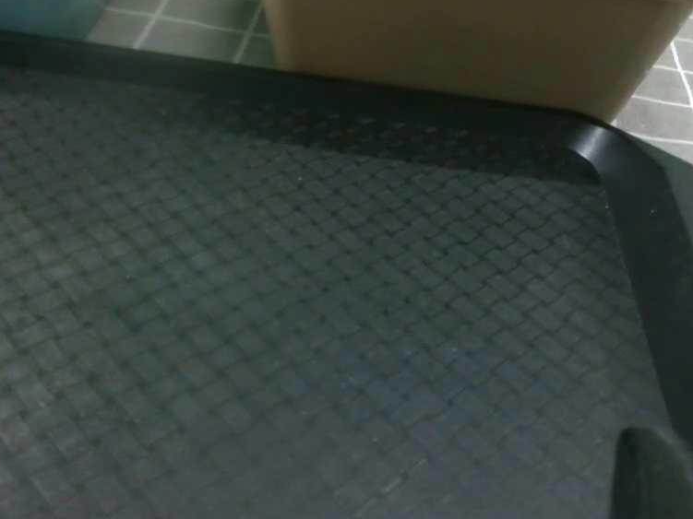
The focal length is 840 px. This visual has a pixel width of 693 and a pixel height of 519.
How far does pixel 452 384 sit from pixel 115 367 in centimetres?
10.3

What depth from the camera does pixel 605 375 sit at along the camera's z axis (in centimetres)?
27.1

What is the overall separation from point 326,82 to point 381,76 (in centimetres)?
2.6

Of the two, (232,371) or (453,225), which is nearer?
(232,371)

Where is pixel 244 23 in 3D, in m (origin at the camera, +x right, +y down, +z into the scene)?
(-0.053, -0.124, 0.450)

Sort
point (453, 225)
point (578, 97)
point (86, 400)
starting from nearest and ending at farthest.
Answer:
point (86, 400) → point (453, 225) → point (578, 97)

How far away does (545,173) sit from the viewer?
35.5cm

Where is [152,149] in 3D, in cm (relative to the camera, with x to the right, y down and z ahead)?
(-7.6, -4.3, 34.2)

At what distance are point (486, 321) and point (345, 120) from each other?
13.1cm

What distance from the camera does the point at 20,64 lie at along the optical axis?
0.384m

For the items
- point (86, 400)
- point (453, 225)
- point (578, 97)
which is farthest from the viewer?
point (578, 97)

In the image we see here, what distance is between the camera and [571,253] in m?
0.317

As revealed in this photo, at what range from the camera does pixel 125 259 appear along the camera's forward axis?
29.6 centimetres

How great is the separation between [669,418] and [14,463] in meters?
0.193

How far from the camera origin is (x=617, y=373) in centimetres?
27.3

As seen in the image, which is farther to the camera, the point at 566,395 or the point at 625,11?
the point at 625,11

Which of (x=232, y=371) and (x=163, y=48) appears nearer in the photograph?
(x=232, y=371)

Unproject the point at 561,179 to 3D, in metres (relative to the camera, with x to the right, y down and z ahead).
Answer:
(0.092, -0.035, 0.354)

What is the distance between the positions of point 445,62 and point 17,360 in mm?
216

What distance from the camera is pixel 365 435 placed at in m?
0.246

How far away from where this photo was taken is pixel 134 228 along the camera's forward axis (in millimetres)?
308

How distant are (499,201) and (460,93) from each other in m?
0.072

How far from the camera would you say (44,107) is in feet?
1.186
